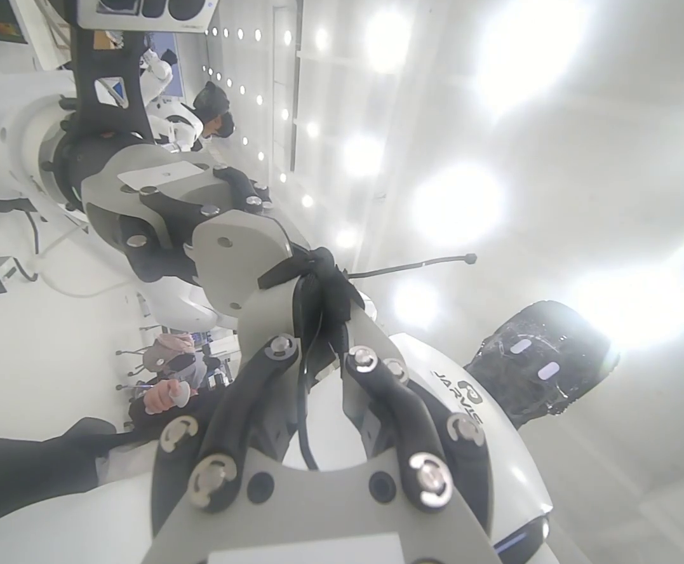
distance camera point (535,94) 3.24 m
distance camera point (385,1) 4.13 m
distance camera point (294,46) 5.47 m
distance camera point (322,538) 0.05 m
distance camera point (126,366) 3.54 m
distance camera point (421,379) 0.34 m
Depth estimate for point (582,127), please. 3.04 m
